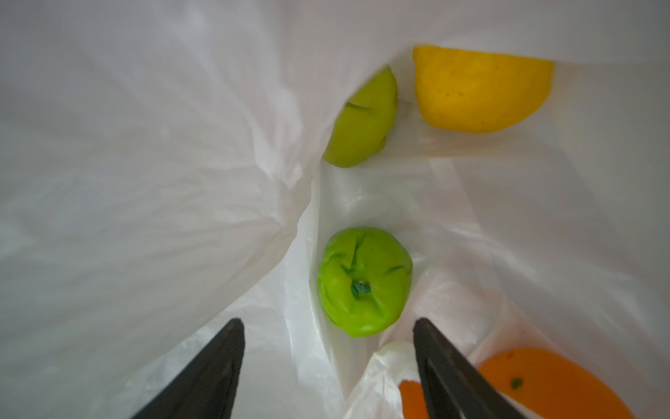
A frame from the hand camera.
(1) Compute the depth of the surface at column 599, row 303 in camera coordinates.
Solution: 147 mm
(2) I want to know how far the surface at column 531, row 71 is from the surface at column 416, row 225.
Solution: 107 mm
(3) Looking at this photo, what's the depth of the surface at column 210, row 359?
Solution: 72 mm
